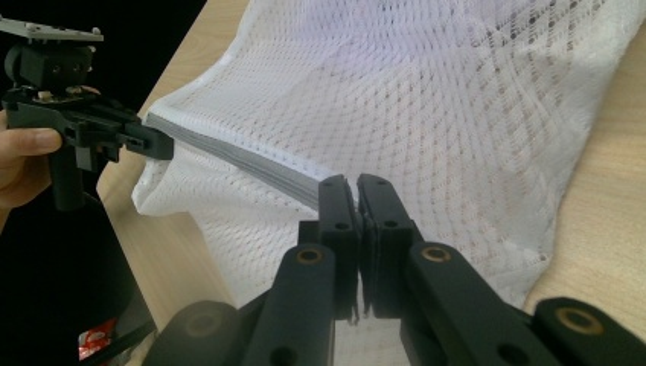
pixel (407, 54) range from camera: 17.9 cm
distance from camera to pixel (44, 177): 27.7 cm
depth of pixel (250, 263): 19.4 cm
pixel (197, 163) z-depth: 22.9 cm
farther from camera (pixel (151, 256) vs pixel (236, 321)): Pixel (151, 256)
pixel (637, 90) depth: 12.1 cm
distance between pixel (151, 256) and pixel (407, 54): 27.4 cm
